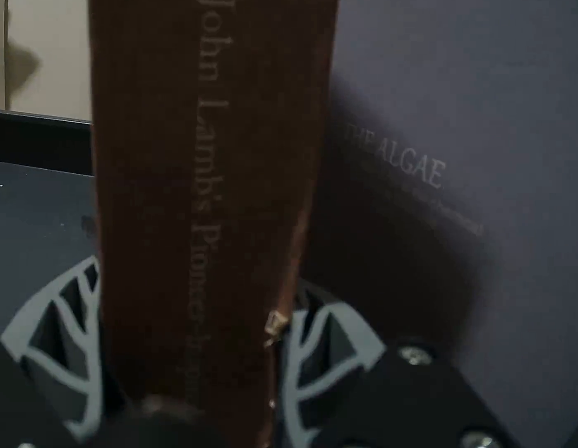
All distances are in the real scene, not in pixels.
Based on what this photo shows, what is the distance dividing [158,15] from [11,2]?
1766mm

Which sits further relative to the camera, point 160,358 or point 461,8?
point 461,8

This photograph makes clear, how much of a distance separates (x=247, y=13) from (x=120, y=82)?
0.077 feet

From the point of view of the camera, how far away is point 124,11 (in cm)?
5.4

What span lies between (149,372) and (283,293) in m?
0.034

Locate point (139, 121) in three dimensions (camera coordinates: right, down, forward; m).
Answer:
(-0.024, -0.016, 0.062)

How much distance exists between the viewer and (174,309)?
0.081 metres

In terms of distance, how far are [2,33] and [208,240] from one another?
1766 mm

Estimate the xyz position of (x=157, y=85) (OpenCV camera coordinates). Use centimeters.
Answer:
(-2.0, -2.2, 6.1)

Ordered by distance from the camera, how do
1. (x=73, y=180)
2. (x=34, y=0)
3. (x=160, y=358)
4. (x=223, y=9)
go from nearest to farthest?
(x=223, y=9) → (x=160, y=358) → (x=73, y=180) → (x=34, y=0)

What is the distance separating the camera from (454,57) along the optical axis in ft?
0.407

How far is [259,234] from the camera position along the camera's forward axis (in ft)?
0.261

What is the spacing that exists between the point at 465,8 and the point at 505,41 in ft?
0.059

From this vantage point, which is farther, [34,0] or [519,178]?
[34,0]

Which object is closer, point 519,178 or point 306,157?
point 306,157

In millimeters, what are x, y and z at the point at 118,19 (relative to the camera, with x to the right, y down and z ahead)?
(-25, -31, 54)

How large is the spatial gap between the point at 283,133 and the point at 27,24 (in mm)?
1740

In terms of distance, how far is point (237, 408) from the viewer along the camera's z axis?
10.0 centimetres

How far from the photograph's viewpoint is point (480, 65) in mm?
116

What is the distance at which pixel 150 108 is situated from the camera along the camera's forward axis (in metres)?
0.062

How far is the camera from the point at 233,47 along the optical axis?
0.203 feet

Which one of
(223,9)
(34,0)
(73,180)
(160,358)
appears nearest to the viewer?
(223,9)

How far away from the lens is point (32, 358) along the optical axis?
6.4cm
